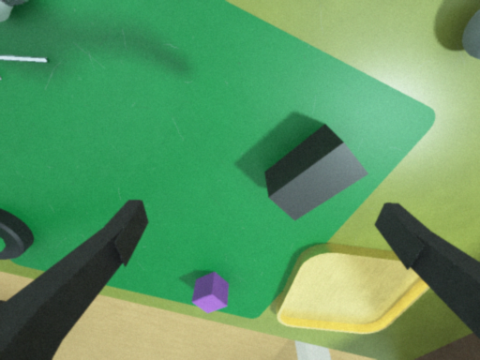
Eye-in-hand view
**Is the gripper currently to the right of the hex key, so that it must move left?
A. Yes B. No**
A. Yes

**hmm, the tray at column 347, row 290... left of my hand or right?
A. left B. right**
B. right

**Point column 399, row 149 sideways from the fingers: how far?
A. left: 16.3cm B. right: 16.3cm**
B. right: 16.3cm

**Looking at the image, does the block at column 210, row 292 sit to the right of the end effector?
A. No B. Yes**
A. No

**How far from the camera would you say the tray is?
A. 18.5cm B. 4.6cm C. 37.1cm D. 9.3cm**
C. 37.1cm

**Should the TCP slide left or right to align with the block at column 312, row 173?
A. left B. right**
B. right

